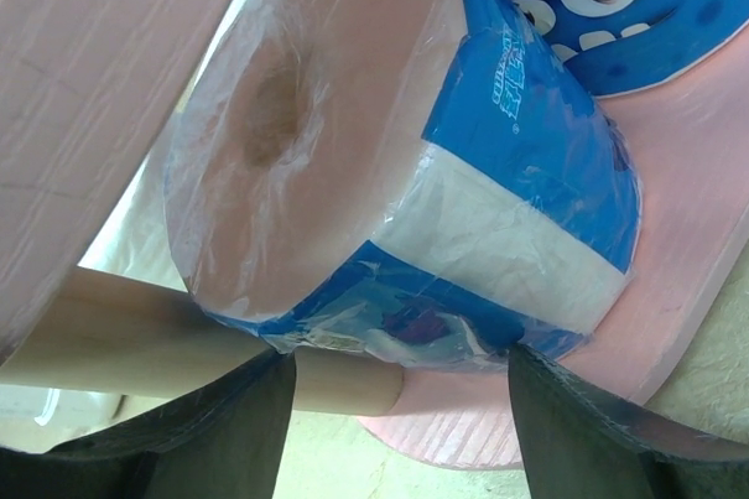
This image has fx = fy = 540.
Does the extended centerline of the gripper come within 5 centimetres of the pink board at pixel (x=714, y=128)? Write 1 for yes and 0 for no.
0
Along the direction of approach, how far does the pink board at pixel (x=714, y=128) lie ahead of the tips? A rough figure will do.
Estimated 2 inches.
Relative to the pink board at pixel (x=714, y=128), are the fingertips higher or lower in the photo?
The fingertips are lower in the photo.
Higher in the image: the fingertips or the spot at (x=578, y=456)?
In the image, the fingertips appear higher than the spot at (x=578, y=456).
